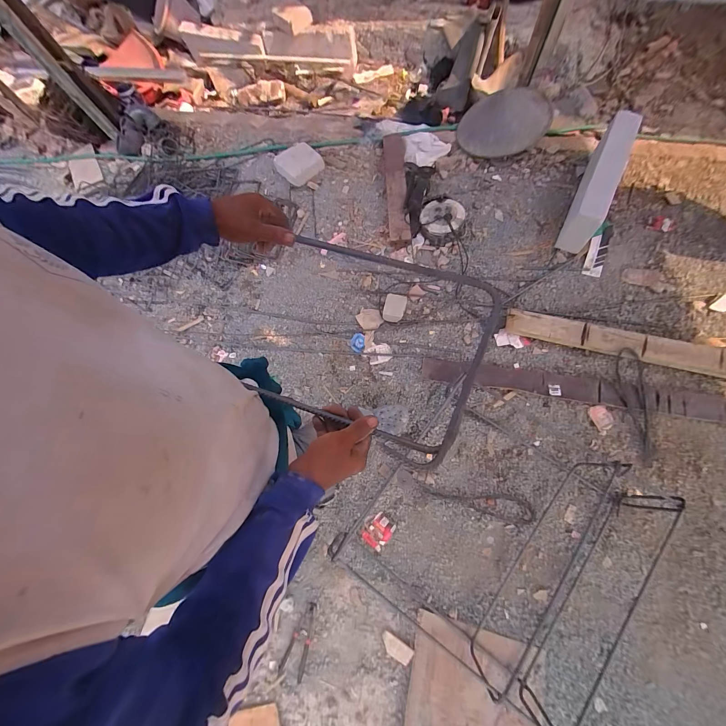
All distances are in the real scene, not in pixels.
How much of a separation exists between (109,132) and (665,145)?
9.618 feet

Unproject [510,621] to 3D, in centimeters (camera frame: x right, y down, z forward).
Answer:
(47.9, 84.1, 103.1)

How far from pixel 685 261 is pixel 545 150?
86.9 cm

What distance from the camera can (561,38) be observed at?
1.73 metres

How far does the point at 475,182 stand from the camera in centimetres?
164.6

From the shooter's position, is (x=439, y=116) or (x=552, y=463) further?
(x=439, y=116)

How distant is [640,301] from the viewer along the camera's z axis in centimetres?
133.9

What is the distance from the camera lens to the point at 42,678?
122mm

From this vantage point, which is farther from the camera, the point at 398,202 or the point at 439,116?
the point at 439,116

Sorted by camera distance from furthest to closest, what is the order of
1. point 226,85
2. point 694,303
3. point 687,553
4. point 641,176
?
1. point 226,85
2. point 641,176
3. point 694,303
4. point 687,553

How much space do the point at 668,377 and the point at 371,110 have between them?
2.08 metres

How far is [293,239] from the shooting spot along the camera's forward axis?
457 millimetres

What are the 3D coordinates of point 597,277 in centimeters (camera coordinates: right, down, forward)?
(103.5, -37.6, 139.6)

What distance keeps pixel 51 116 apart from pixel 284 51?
4.313ft

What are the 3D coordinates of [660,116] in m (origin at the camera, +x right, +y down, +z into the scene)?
(1.767, -1.467, 1.884)

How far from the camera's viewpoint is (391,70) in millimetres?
2045

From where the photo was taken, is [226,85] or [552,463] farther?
[226,85]

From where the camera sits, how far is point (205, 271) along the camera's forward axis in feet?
5.17

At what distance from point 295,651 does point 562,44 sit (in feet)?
10.38

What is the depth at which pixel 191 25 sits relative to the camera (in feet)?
6.13

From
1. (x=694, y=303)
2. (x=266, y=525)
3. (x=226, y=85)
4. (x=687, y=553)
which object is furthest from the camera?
(x=226, y=85)

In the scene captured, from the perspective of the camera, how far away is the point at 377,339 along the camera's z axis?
1.40 m

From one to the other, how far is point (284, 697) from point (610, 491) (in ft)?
4.32
